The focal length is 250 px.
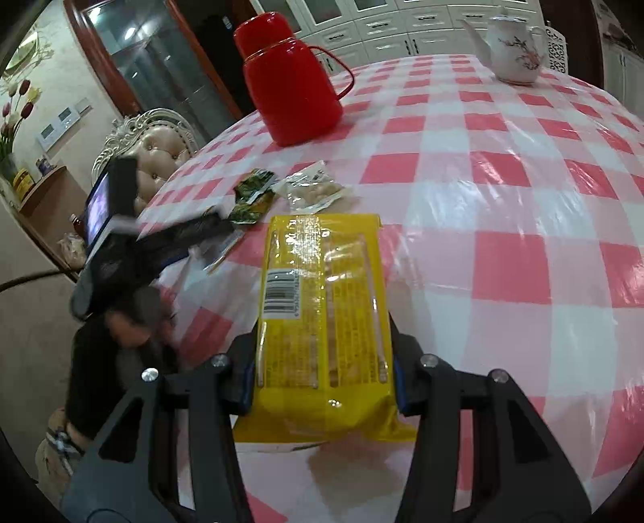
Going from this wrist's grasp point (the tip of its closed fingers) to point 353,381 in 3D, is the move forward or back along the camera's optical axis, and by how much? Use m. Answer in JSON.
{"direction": "back", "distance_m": 0.051}

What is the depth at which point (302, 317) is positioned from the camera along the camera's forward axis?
0.306ft

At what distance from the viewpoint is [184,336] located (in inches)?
7.91

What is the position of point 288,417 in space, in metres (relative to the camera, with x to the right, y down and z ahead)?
(-0.013, 0.057, 0.070)

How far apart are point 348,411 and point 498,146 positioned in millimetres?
274

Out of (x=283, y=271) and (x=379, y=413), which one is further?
(x=283, y=271)

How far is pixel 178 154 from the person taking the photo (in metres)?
0.907

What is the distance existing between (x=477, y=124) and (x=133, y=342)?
1.355 feet

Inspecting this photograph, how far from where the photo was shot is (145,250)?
0.450 feet

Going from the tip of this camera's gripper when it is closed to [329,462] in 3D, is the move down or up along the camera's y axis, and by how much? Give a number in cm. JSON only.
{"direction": "down", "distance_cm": 8.0}

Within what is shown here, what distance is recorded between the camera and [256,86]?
314 mm

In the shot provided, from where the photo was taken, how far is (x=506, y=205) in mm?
155

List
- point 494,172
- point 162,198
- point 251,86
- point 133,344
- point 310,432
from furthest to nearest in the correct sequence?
1. point 162,198
2. point 251,86
3. point 494,172
4. point 133,344
5. point 310,432

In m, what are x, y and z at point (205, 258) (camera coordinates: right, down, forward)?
(-0.143, 0.009, 0.266)

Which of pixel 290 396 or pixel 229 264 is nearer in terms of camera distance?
pixel 290 396

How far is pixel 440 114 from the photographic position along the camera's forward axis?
281 mm

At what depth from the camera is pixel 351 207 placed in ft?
0.729

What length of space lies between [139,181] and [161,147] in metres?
0.181

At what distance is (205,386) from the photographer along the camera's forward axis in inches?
2.43

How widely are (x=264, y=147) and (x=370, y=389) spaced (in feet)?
1.483

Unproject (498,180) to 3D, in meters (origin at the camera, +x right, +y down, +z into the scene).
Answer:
(0.152, -0.062, 0.173)

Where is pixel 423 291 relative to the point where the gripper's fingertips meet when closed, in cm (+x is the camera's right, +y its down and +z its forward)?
(6.0, -1.1, 1.6)

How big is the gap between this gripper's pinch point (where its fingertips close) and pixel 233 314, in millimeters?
105

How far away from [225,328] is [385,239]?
149 millimetres

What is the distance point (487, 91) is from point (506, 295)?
0.385m

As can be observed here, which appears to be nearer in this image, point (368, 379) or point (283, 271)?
point (368, 379)

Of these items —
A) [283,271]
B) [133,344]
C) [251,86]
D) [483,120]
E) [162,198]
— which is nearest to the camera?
[283,271]
